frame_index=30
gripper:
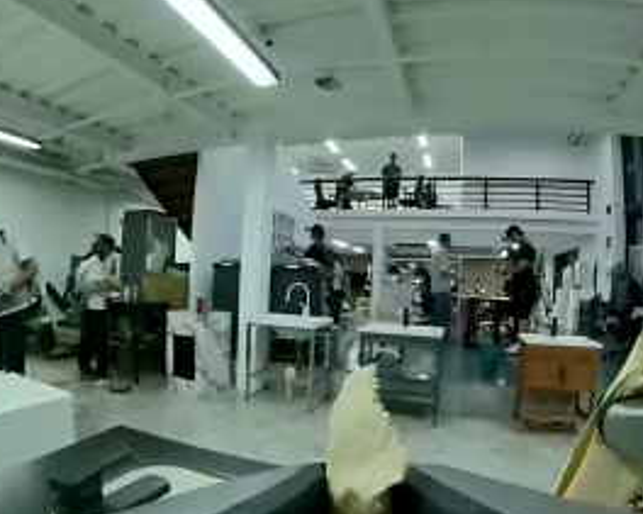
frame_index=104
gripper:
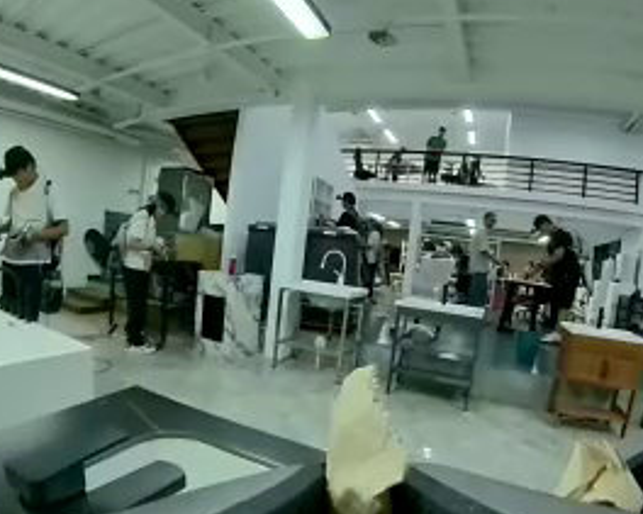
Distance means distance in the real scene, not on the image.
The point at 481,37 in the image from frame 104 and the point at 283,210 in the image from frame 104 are 2.46 meters apart.
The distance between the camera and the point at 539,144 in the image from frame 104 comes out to 5.53 meters.
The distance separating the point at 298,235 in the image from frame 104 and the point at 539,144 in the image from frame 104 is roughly 4.60 meters.
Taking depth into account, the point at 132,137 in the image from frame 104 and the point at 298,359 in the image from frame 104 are 4.38 meters apart.
